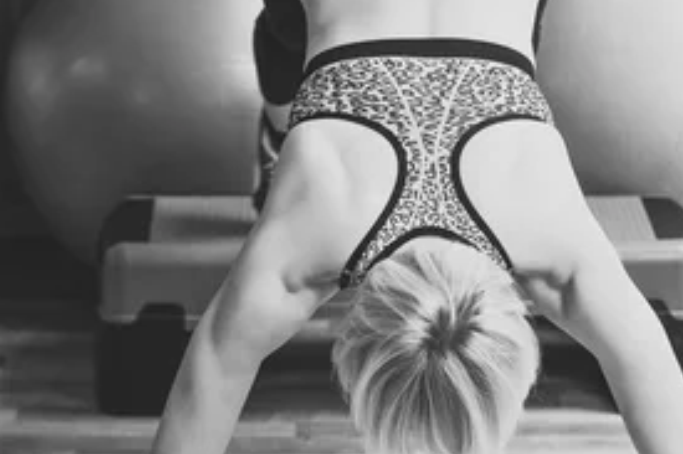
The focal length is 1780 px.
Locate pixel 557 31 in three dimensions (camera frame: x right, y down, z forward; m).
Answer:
(0.39, -0.36, 3.24)

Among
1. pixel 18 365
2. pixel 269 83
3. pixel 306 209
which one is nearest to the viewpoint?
pixel 306 209

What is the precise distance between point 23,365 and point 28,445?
0.35 metres

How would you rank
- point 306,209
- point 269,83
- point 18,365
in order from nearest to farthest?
1. point 306,209
2. point 269,83
3. point 18,365

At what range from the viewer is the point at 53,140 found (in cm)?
336

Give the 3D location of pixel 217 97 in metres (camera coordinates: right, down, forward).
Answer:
(-0.23, -0.23, 3.26)

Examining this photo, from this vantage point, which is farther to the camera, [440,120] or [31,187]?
[31,187]

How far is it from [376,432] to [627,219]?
1.19 meters

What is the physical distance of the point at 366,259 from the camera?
2.13 meters

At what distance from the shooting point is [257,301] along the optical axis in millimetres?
2133

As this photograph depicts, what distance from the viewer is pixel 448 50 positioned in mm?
2271

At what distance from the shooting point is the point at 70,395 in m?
3.20

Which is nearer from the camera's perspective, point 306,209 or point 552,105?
point 306,209

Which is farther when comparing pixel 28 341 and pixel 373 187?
pixel 28 341

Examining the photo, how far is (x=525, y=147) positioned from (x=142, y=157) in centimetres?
124

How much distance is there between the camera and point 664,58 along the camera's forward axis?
315 centimetres

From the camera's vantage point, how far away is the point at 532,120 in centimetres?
225

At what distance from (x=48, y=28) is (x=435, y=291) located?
1.60 meters

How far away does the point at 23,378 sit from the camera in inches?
129

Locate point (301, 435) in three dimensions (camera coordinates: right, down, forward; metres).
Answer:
(-0.07, 0.36, 3.04)

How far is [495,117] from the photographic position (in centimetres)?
222

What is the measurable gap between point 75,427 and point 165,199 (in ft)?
1.50

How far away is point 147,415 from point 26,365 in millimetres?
333
